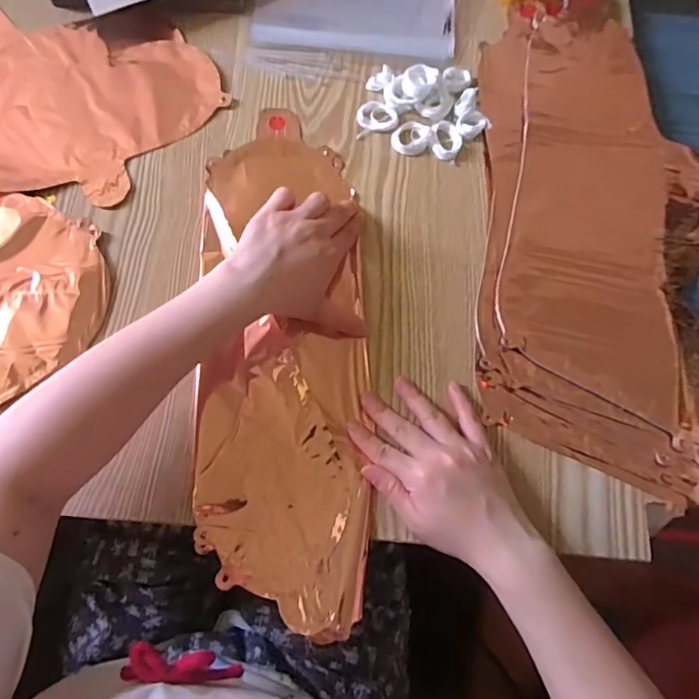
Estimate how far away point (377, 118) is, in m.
0.49
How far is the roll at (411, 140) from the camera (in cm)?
48.8
